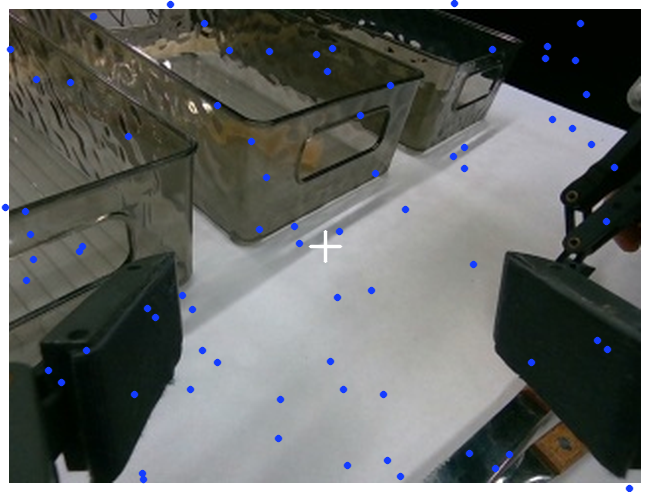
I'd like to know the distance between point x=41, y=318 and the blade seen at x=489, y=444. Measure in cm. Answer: Just about 18 centimetres.
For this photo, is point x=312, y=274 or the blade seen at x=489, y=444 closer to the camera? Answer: the blade seen at x=489, y=444
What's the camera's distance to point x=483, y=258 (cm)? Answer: Somewhere near 28 centimetres.
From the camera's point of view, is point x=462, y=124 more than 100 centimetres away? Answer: no
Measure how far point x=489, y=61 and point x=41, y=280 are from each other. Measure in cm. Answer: Around 36 centimetres, point to point.
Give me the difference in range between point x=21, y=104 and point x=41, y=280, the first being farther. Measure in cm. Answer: Around 8 centimetres, I think.
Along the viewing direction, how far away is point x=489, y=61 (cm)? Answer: I'd say 37 centimetres.
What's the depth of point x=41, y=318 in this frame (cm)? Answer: The camera is 15 centimetres from point x=41, y=318.
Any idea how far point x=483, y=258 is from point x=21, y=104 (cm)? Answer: It's about 32 centimetres.
